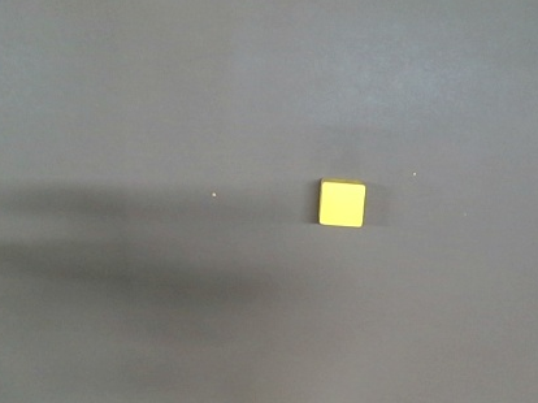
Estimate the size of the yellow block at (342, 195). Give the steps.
True size ≈ 5.2 cm
Edge pixels: (340, 225), (344, 179)
Apparent size = √((344 - 340)² + (225 - 179)²) = 46 px
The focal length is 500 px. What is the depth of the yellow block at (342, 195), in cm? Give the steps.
Distance from the camera = focal length × true size / apparent size = 500 × 5.2 / 46 = 56.5 cm
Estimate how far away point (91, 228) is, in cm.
62.8
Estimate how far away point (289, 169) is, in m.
0.615
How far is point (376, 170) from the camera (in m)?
0.616
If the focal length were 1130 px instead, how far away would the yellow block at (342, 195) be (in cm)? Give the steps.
Distance from the camera = focal length × true size / apparent size = 1130 × 5.2 / 46 = 127.7 cm
